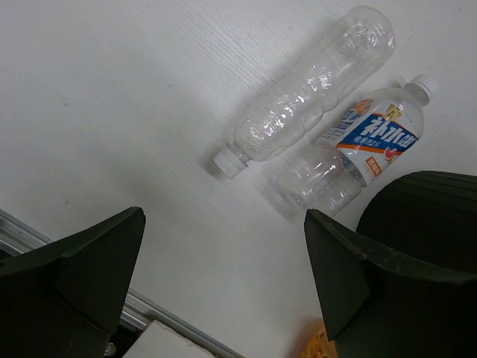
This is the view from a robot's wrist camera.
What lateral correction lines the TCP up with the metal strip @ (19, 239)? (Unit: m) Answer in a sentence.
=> The side offset from the fingertips to the metal strip @ (19, 239) works out to 0.23 m to the left.
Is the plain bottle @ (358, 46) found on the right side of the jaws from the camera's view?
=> Yes.
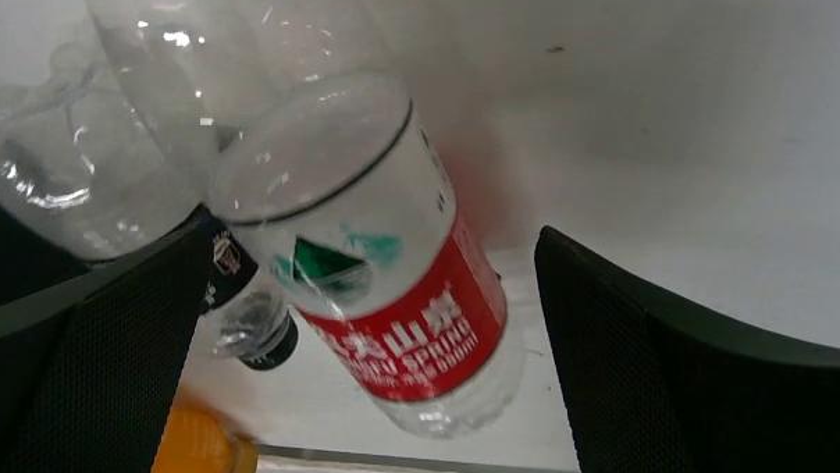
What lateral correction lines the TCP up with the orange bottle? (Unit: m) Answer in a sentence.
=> The side offset from the fingertips to the orange bottle works out to 0.13 m to the left.
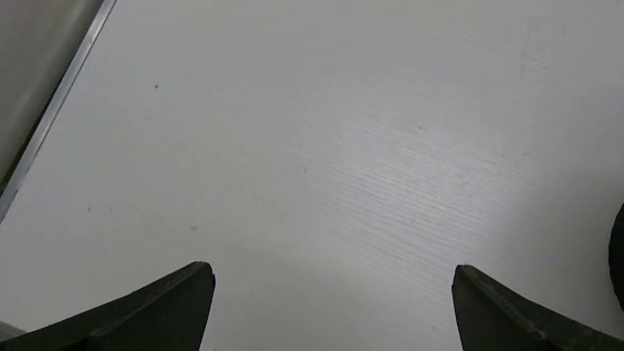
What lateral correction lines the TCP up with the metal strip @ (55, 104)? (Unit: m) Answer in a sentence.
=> The side offset from the fingertips to the metal strip @ (55, 104) works out to 0.26 m to the left.
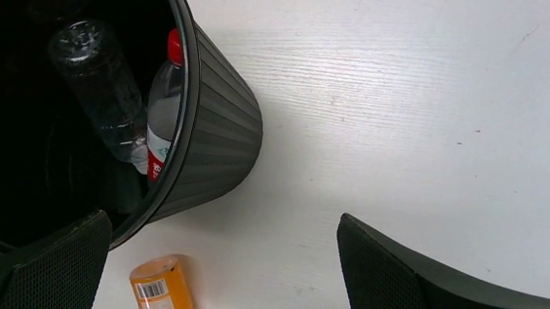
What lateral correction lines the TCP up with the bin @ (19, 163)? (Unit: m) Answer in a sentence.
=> The side offset from the fingertips to the bin works out to 0.20 m to the left.
